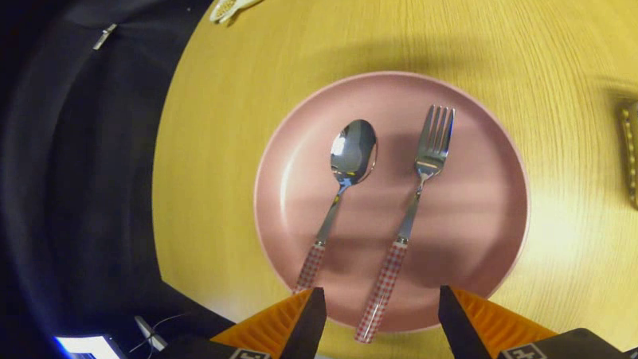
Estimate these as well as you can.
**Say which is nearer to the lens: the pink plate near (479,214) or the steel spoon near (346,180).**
pink plate

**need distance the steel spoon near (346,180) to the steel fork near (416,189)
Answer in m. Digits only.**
0.055

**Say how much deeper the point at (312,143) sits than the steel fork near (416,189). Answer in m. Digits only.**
0.044

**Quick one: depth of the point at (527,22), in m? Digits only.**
0.137

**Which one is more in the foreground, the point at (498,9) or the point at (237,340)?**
point at (237,340)

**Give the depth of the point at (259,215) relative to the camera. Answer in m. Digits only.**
0.222

